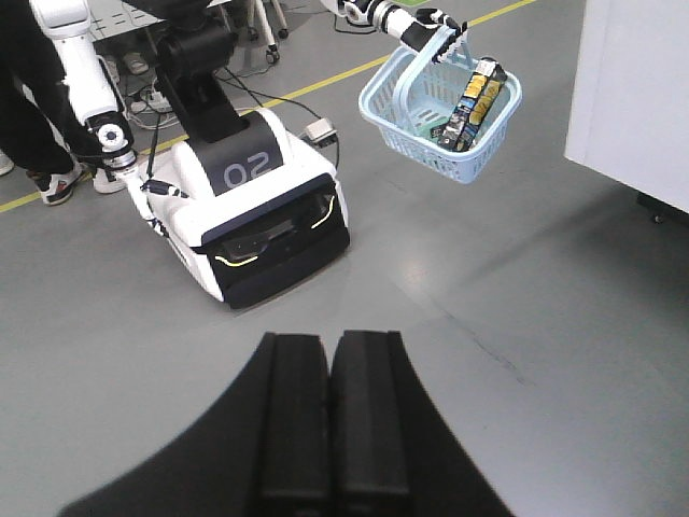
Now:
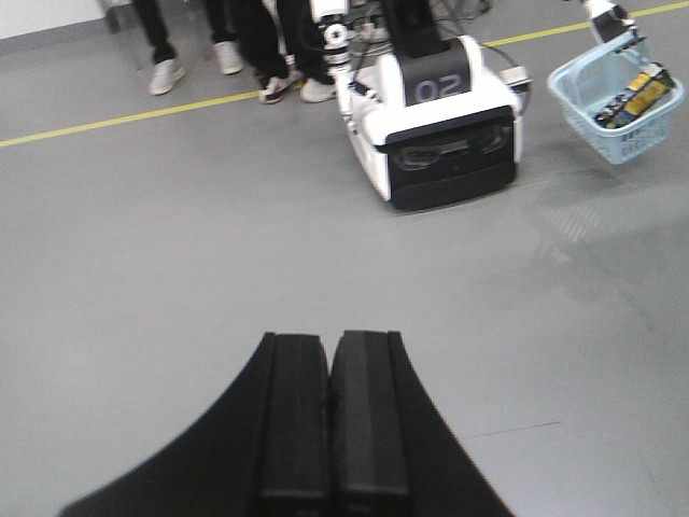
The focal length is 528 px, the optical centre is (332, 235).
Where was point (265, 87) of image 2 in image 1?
[45, 188]
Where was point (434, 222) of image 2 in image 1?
[279, 312]
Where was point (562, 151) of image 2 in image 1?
[385, 201]
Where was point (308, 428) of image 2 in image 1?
on the gripper
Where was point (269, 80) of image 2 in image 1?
[49, 178]
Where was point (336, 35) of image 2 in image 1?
[111, 135]
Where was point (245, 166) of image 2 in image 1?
[38, 292]
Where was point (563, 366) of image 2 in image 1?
hidden
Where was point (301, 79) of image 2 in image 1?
[89, 169]
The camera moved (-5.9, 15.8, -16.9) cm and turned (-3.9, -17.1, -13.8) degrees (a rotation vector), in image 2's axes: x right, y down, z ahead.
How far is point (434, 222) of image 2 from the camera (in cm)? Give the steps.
Match in image 1: (279, 312)
Lens distortion: small
With the camera's turn undone = (279, 312) rotated by (3.9, 17.1, 13.8) degrees = (424, 280)
Shift in y = 280 - 222 = 58 px
Pixels from centre = 280 - 235 = 45 px
Depth = (focal length × move down - pixels from centre × move ahead) / shift = (528 × 15.8 - 45 × (-16.9)) / 58 = (8342.4 - (-760.5)) / 58 = 9102.9 / 58 = 156.9 cm
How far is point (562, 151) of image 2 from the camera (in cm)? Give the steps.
Match in image 1: (385, 201)
Lens distortion: small
With the camera's turn undone = (385, 201) rotated by (3.9, 17.1, 13.8) degrees = (566, 196)
Shift in y = 196 - 151 = 45 px
Pixels from centre = 196 - 235 = -39 px
Depth = (focal length × move down - pixels from centre × move ahead) / shift = (528 × 15.8 - (-39) × (-16.9)) / 45 = (8342.4 - 659.1) / 45 = 7683.3 / 45 = 170.7 cm
